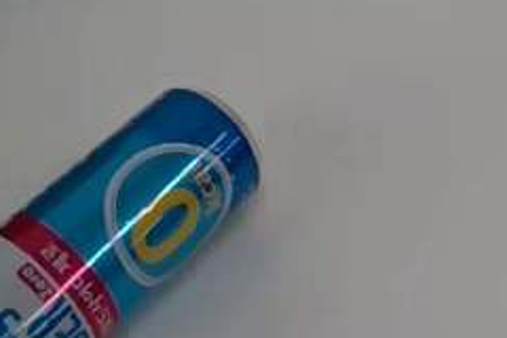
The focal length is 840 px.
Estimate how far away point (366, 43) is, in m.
0.41
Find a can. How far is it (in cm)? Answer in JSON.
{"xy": [74, 260], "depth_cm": 26.1}
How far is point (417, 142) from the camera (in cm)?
35.7
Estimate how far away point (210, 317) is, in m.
0.30
